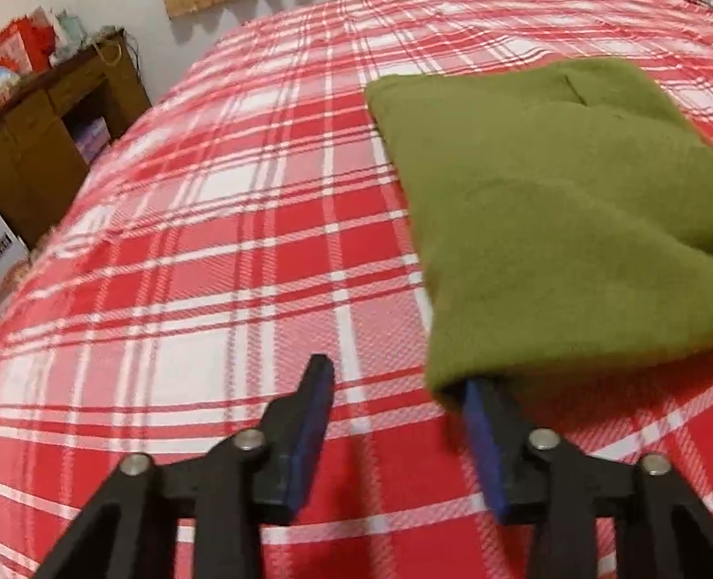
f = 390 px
Please report the distance between the lens and pixel x=429, y=274. I need it in cm. 15.1
How far does the red plaid bed near x=211, y=246 lie from the point of view of this shot (cm)? 24.2
